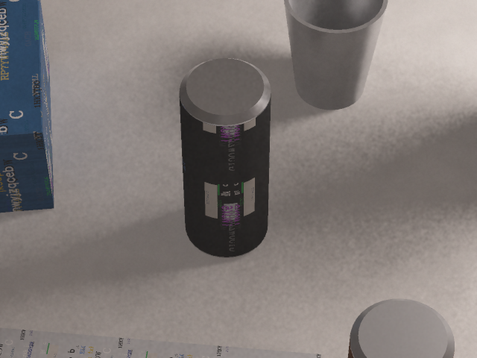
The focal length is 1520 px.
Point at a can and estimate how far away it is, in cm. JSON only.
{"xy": [225, 156], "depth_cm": 88.2}
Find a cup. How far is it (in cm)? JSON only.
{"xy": [332, 53], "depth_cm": 99.1}
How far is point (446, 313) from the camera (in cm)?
93.6
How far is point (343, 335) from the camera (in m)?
0.926
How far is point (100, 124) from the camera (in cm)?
103.6
